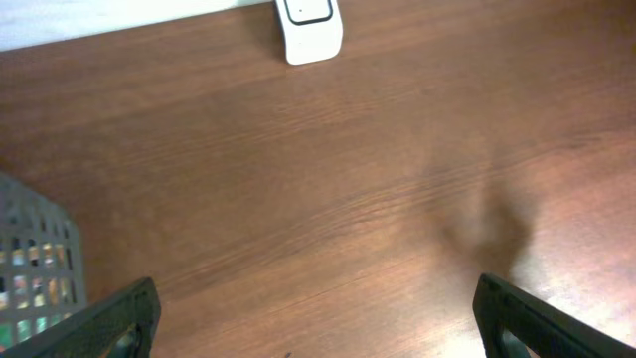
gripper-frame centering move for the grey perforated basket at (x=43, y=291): left by 0.25 m, then down by 0.15 m
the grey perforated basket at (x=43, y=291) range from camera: 0.29 m
